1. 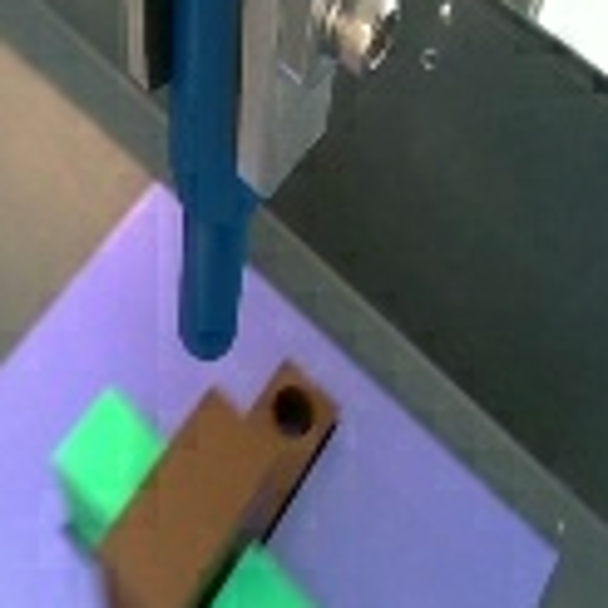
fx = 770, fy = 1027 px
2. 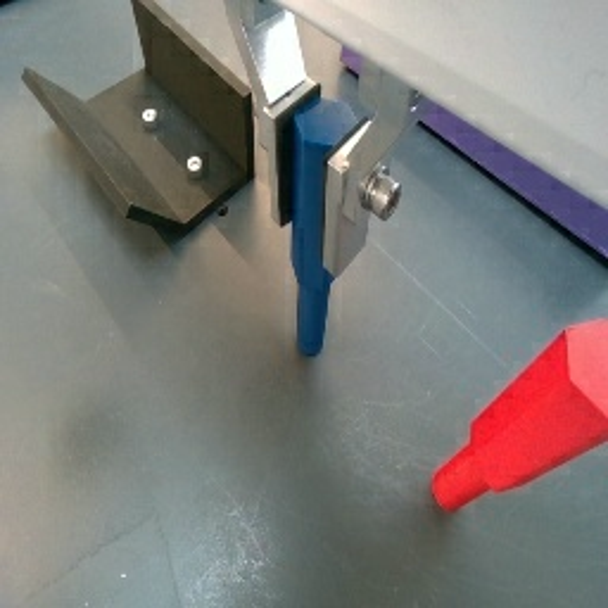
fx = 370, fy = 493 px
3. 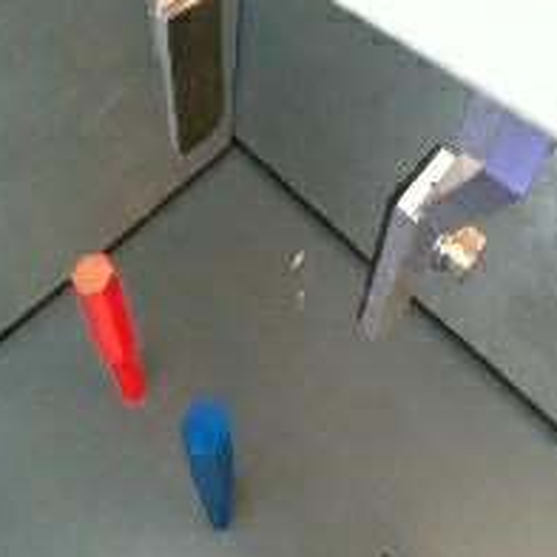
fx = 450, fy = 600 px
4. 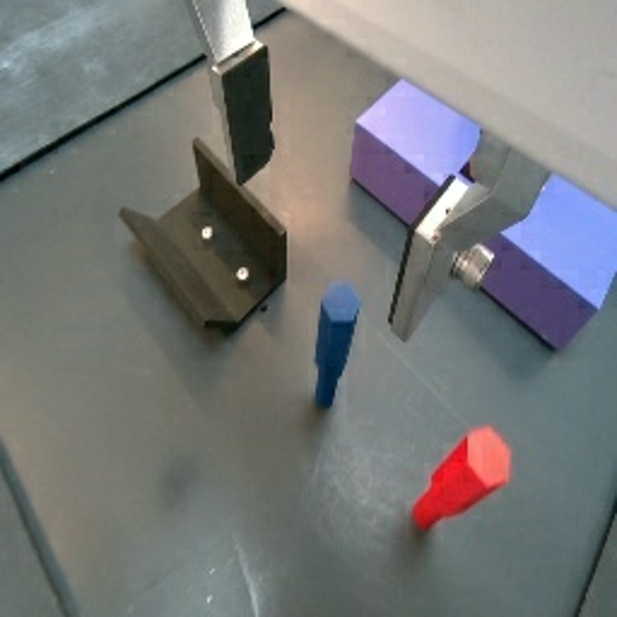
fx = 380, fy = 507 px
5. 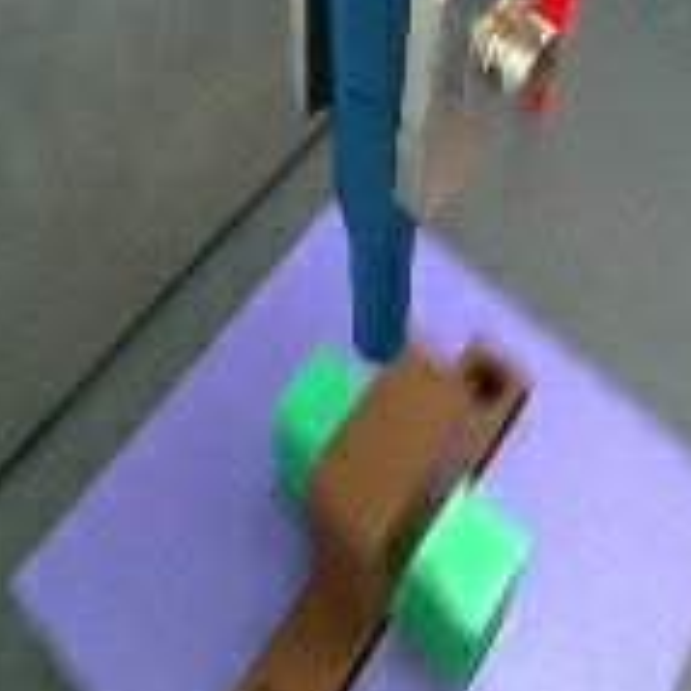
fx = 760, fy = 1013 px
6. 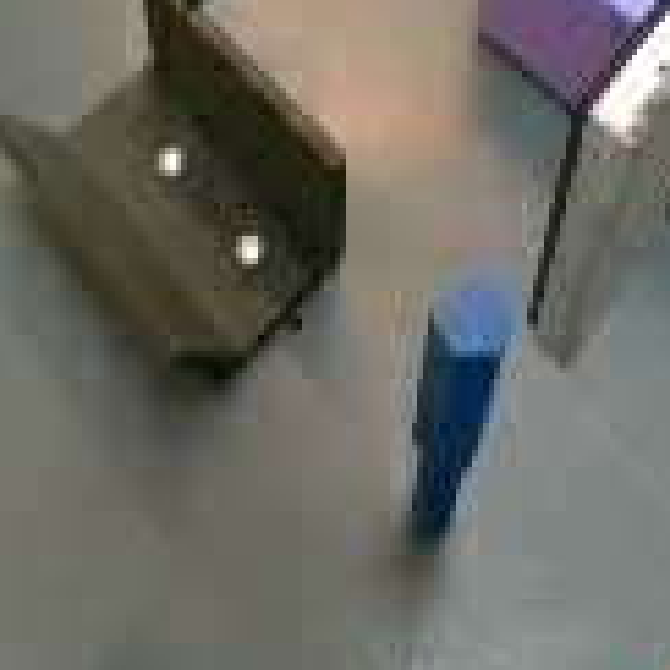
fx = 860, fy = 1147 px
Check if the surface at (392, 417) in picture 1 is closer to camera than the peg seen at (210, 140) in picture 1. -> no
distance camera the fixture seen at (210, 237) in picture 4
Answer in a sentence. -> The camera is 34.6 cm from the fixture seen at (210, 237) in picture 4.
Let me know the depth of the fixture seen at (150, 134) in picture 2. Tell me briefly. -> Estimated at 25.6 cm.
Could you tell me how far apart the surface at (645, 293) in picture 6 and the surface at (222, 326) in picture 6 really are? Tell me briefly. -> Approximately 17.5 cm.
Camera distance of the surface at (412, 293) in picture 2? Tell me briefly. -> Maybe 22.0 cm.
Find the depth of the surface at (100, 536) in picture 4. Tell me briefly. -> 25.0 cm.
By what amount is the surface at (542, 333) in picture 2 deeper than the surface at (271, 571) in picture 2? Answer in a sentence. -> That's about 5.5 cm.
